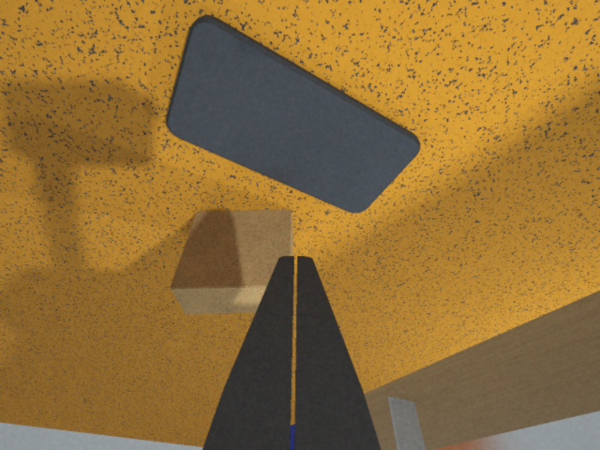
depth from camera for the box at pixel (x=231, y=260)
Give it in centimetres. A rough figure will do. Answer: I'd estimate 22 centimetres.
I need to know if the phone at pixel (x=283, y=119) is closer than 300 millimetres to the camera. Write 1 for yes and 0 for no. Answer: 1
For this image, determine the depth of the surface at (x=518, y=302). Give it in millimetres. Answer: The depth is 355 millimetres.
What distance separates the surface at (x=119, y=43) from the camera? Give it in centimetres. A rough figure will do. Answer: The camera is 17 centimetres from the surface at (x=119, y=43).
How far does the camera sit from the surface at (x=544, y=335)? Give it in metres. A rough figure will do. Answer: Approximately 2.07 metres.
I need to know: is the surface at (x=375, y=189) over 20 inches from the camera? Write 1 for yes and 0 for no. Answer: 0
